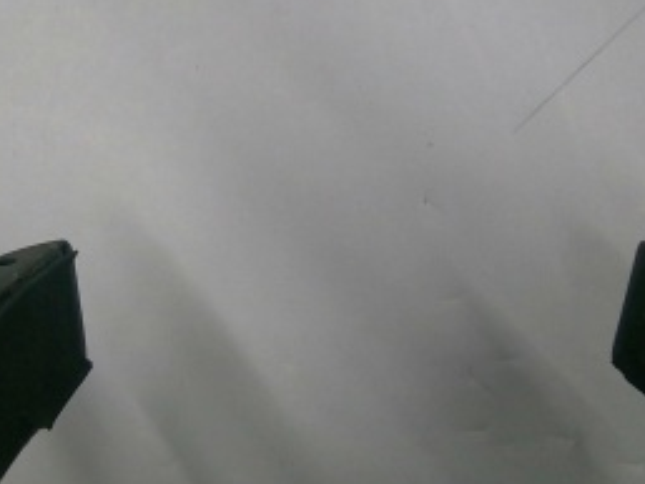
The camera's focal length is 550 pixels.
Let me know the depth of the spot at (508,247). (in cm)
12.2cm

Give an estimate of the distance between the spot at (508,247) and the spot at (405,384). (in cm)
3.8cm

Which one is farther, camera-wise: the spot at (3,58) or the spot at (422,430)?
the spot at (3,58)

What's the z-distance of the spot at (347,234) from the camera, in cm?
12.2cm

Camera distance of the spot at (493,467), in cm?
10.9cm

Tell me how far into the scene the spot at (490,91) sits, measured from the camera. (in cm)
13.3cm

how far away is the spot at (405,384) from the camera in this shot
(in cm)
11.3cm

